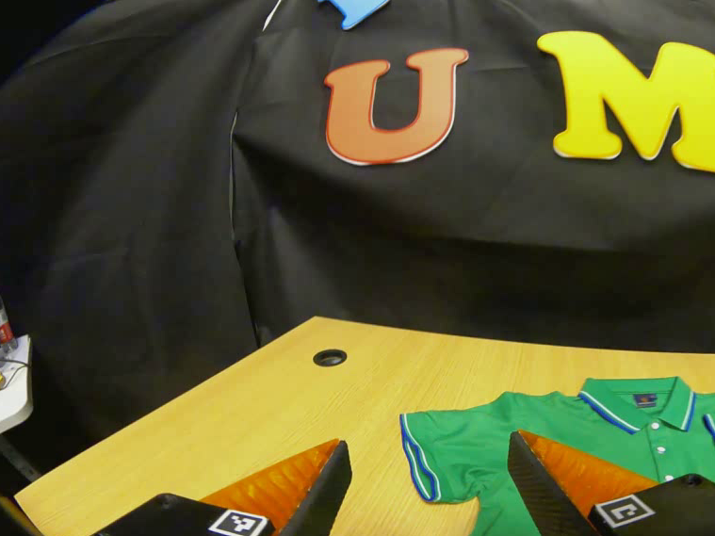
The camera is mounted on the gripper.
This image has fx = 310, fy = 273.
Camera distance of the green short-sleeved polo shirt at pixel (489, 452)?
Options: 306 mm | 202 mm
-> 202 mm
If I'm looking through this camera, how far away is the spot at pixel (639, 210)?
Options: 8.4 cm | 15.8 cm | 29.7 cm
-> 29.7 cm
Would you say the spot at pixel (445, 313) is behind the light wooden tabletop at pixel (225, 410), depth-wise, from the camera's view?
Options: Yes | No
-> Yes
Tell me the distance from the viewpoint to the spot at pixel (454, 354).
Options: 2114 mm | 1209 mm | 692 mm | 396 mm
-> 396 mm
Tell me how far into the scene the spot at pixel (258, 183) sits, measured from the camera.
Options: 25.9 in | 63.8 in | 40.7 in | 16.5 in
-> 25.9 in
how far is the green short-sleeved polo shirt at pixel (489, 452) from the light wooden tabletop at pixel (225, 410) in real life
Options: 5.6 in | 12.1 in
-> 12.1 in
